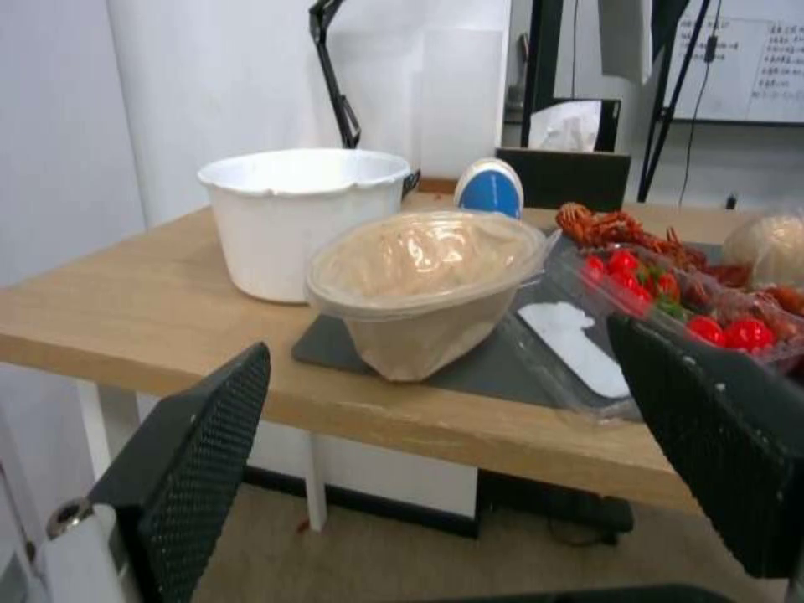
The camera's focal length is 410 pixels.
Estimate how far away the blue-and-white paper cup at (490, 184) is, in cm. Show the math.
Physical size ≈ 7.9 cm
Edges: (460, 179), (523, 191)
Size in pixels = √((523 − 460)² + (191 − 179)²) = 64 px
Depth = focal length × physical size ÷ size in pixels = 410 × 7.9 ÷ 64 = 50.6 cm
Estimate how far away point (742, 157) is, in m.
2.412
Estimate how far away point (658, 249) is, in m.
0.471
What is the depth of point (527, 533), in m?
1.165
